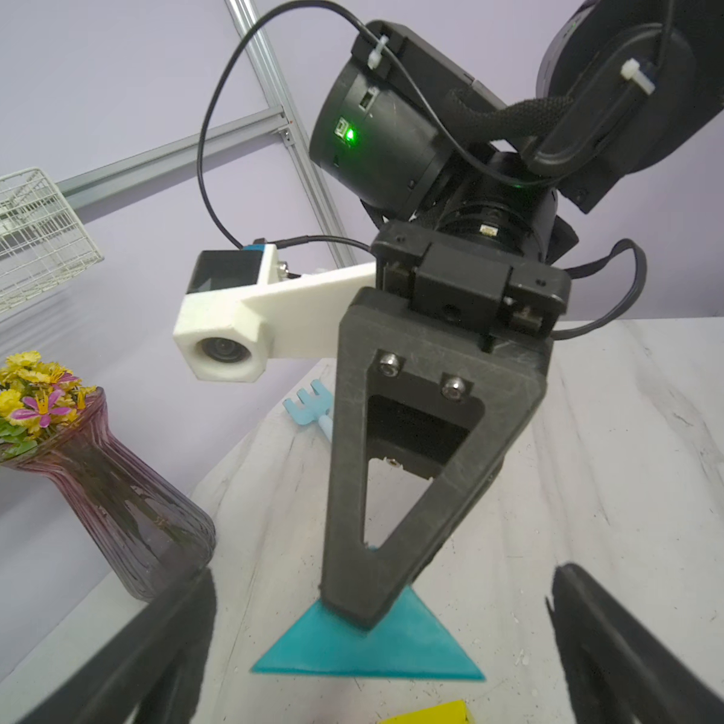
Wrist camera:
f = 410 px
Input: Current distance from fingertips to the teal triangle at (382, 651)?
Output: The Euclidean distance from the gripper fingertips to the teal triangle at (382, 651) is 21 millimeters.
